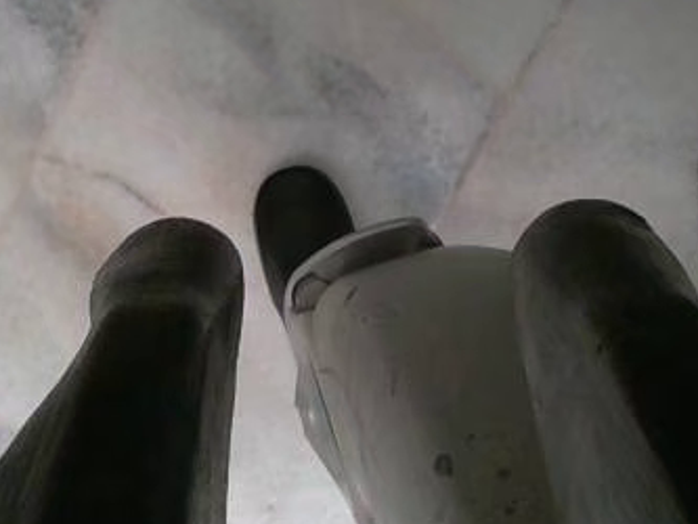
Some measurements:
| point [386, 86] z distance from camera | 581 mm |
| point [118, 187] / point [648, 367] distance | 542 mm |
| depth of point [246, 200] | 586 mm |
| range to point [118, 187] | 580 mm |
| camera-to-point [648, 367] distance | 73 mm |
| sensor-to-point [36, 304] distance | 589 mm |
